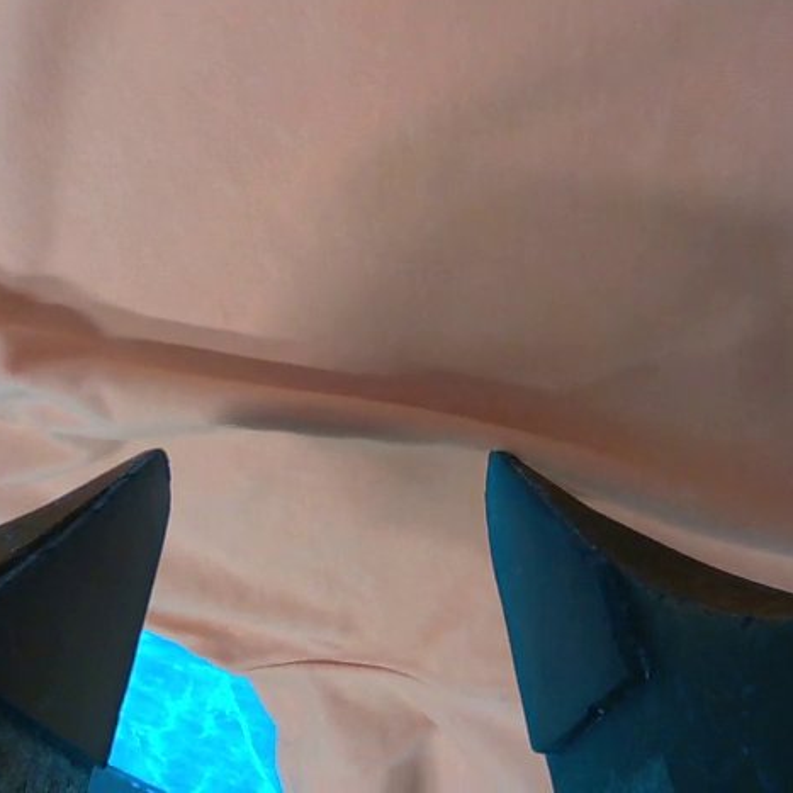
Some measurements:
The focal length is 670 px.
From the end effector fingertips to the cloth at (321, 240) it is 5 cm.
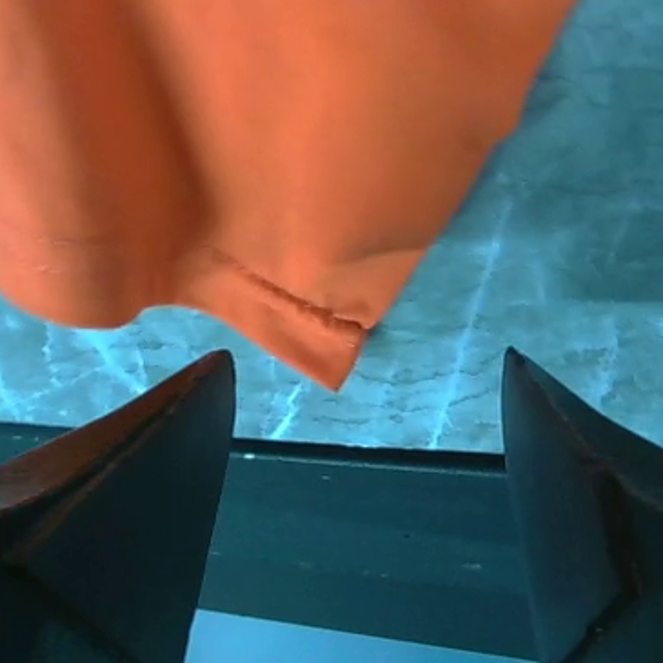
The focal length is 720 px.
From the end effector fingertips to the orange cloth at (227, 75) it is 7 cm.
